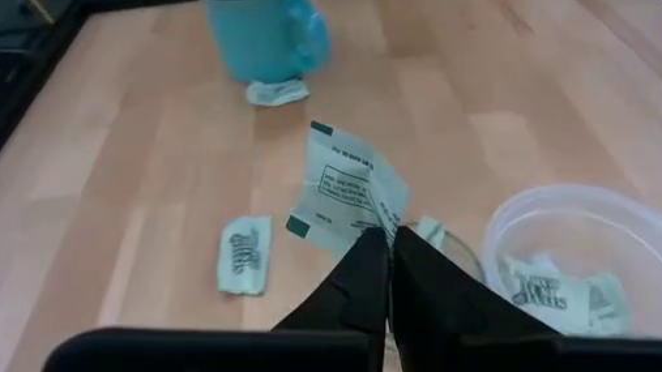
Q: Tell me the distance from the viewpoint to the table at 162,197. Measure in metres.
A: Close to 0.335 m.
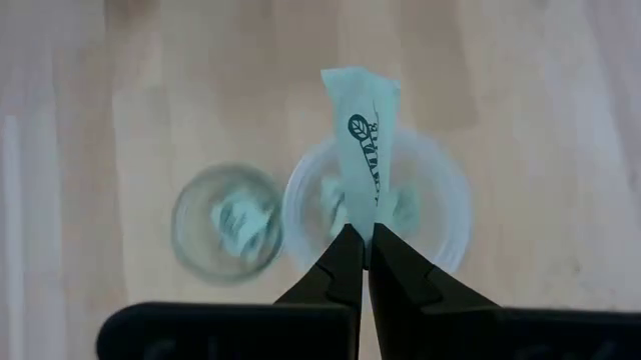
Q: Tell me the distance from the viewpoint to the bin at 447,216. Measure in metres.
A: Close to 0.186 m.
